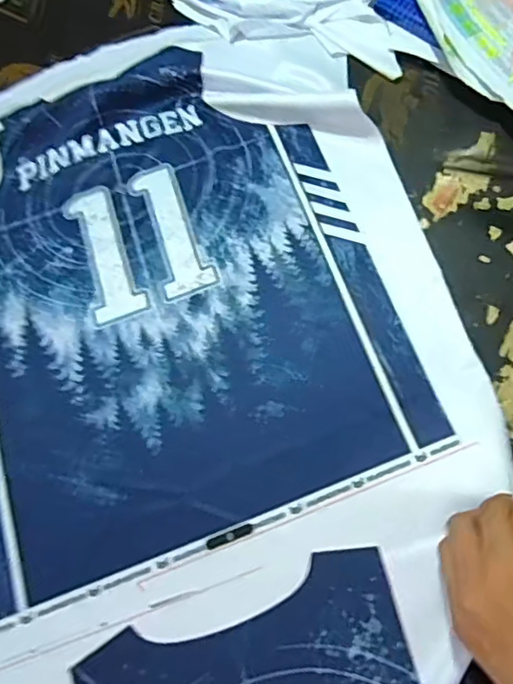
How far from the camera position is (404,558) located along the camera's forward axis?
46.3 cm

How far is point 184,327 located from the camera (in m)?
0.532

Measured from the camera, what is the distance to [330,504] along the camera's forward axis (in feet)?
1.571

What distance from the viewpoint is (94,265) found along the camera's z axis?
1.833 feet

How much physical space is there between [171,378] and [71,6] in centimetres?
42.8

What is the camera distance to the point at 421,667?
440 millimetres

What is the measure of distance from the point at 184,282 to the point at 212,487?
0.178 m

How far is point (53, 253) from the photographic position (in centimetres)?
56.7

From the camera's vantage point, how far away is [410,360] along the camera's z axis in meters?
0.498

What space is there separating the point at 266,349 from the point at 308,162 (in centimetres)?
18.6

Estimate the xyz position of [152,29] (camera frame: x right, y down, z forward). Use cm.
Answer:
(-10.5, -33.3, 61.2)

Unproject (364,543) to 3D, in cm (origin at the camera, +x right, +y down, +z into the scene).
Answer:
(8.7, 15.0, 47.0)

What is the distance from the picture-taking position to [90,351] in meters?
0.539

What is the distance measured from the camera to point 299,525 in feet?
1.572

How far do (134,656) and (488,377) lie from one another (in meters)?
0.344

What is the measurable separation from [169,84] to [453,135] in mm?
283

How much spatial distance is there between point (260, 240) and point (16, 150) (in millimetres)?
259

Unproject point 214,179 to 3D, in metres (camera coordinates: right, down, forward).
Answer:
(-0.035, -0.160, 0.564)
